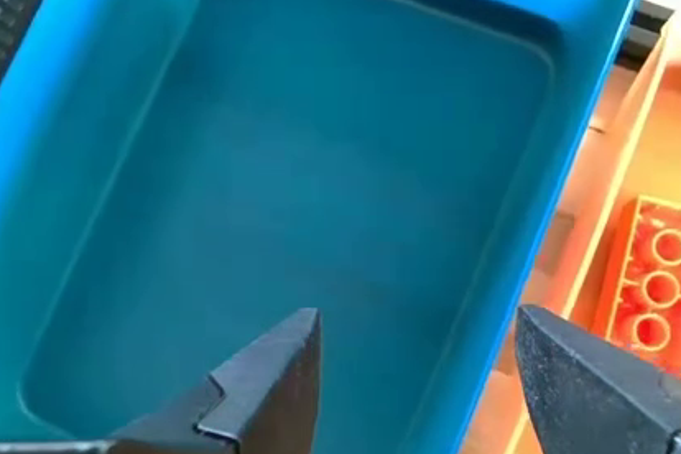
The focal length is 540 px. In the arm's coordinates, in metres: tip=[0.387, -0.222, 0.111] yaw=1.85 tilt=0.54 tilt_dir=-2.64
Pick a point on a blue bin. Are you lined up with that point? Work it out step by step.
Blue bin: pixel (277, 138)
Going straight down, the gripper lands at: (434, 327)
Offset right in the image ≈ -0.070 m
Offset up in the image ≈ 0.083 m
Image right, in the arm's axes = (cos(yaw), sin(yaw)) = (cos(1.85), sin(1.85)) = (-0.276, 0.961)
Image up, in the arm's axes = (-sin(yaw), cos(yaw)) = (-0.961, -0.276)
Move = offset right × image right + offset up × image up = -0.070 × (-0.276, 0.961) + 0.083 × (-0.961, -0.276) = (-0.060, -0.090) m
Target = tip + move = (0.387, -0.222) + (-0.060, -0.090) = (0.327, -0.312) m
Distance to move = √((-0.060)² + (-0.090)²) = 0.108 m
Lined up (within 0.02 m)? 0.108 ≥ 0.02, so no
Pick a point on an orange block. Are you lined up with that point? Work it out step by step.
Orange block: pixel (668, 234)
Going straight down, the gripper lands at: (434, 327)
Offset right in the image ≈ 0.088 m
Offset up in the image ≈ 0.035 m
Image right, in the arm's axes = (cos(yaw), sin(yaw)) = (cos(1.85), sin(1.85)) = (-0.276, 0.961)
Image up, in the arm's axes = (-sin(yaw), cos(yaw)) = (-0.961, -0.276)
Move = offset right × image right + offset up × image up = 0.088 × (-0.276, 0.961) + 0.035 × (-0.961, -0.276) = (-0.058, 0.075) m
Target = tip + move = (0.387, -0.222) + (-0.058, 0.075) = (0.329, -0.147) m
Distance to move = √((-0.058)² + 0.075²) = 0.095 m
Lined up (within 0.02 m)? 0.095 ≥ 0.02, so no
